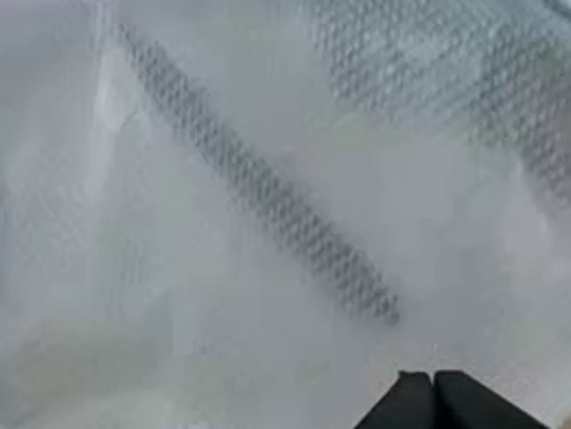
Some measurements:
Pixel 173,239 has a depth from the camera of 220 millimetres.
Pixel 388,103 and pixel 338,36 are 36 millimetres apart.
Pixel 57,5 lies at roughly 276 millimetres from the camera.
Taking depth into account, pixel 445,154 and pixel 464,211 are 23 millimetres apart.
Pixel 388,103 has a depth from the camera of 251 millimetres.
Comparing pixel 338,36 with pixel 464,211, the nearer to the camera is pixel 464,211.
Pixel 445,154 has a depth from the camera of 238 millimetres.
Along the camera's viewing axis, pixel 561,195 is 227 millimetres out.
